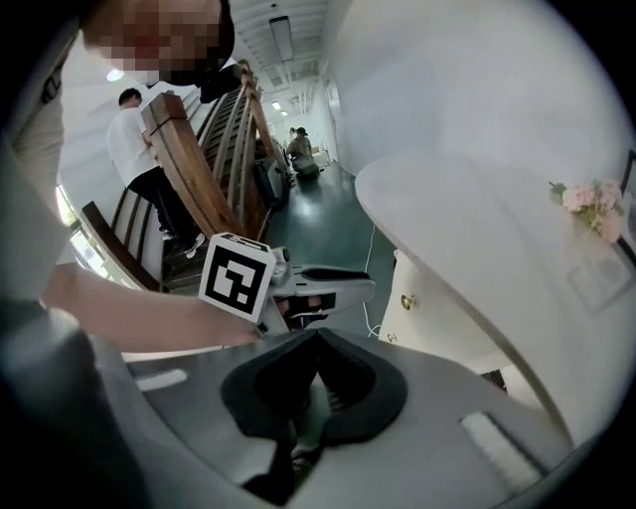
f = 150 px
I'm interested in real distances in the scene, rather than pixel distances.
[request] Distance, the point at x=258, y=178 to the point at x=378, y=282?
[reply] 180.8 centimetres
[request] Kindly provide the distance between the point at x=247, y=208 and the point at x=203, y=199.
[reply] 78.7 centimetres
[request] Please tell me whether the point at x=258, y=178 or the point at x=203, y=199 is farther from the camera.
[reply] the point at x=258, y=178
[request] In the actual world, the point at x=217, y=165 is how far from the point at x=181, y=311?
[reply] 108.0 centimetres
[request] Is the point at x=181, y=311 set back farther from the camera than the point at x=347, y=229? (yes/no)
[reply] no
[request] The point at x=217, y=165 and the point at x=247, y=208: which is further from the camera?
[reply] the point at x=247, y=208
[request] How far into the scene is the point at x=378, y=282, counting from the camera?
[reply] 94.8 centimetres
